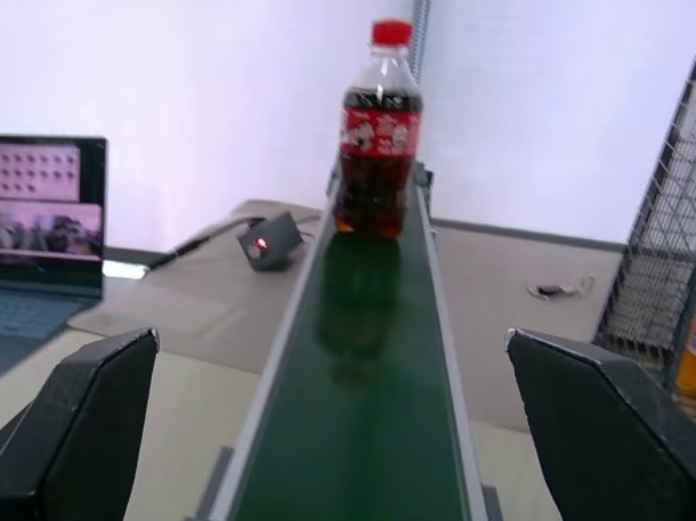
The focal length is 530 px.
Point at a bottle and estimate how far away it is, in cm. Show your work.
Location: (378, 134)
Edge pixels: (341, 123), (417, 132)
Span in the image = √((417 − 341)² + (132 − 123)²) = 77 px
Real span ≈ 5.6 cm
Depth = focal length × real span ÷ span in the image = 530 × 5.6 ÷ 77 = 38.5 cm
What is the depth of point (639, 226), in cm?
37.9
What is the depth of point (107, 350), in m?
0.09
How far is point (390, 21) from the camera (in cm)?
35.7
